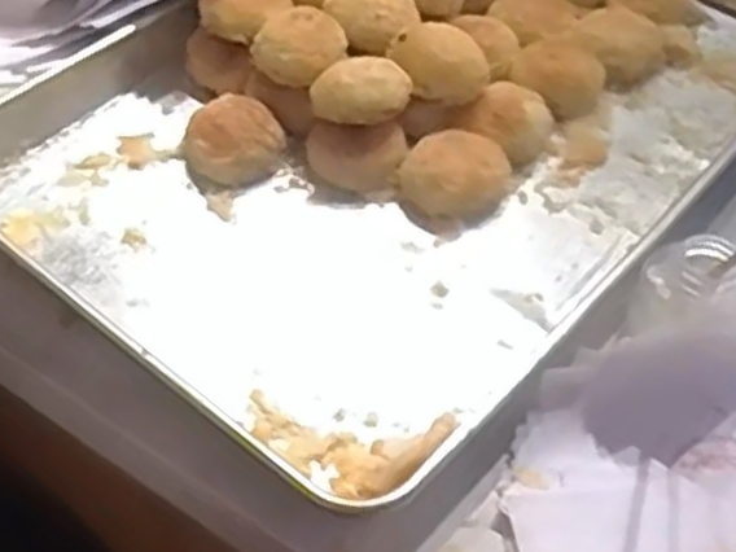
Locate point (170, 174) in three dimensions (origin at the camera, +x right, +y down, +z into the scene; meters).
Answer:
(-0.138, -0.071, 0.695)

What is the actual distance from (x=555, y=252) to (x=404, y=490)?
22.8cm

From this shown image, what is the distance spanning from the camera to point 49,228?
0.646 meters

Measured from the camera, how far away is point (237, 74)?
0.738 metres

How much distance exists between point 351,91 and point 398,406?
21.8cm

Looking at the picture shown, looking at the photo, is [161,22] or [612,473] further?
[161,22]

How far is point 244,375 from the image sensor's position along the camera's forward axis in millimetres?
575

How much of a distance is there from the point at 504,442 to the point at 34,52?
48.5 centimetres

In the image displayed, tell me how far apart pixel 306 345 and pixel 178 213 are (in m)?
0.145

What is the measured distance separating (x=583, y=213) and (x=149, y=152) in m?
0.305

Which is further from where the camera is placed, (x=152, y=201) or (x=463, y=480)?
(x=152, y=201)

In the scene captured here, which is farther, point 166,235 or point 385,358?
point 166,235

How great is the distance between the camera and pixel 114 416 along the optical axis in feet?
1.953

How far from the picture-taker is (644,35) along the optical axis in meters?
0.776

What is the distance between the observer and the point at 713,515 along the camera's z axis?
1.760ft

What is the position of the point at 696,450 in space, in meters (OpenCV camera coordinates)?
(0.181, 0.096, 0.558)

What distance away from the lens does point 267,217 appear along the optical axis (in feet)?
2.211

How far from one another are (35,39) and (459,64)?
0.336m

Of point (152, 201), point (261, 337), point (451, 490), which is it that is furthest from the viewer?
point (152, 201)

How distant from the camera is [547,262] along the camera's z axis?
2.110 ft

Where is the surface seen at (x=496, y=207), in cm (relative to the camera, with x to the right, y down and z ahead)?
(8.7, -4.6, 67.8)

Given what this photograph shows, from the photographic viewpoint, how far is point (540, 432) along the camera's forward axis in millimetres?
554

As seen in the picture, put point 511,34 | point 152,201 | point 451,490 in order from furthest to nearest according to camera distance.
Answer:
1. point 511,34
2. point 152,201
3. point 451,490
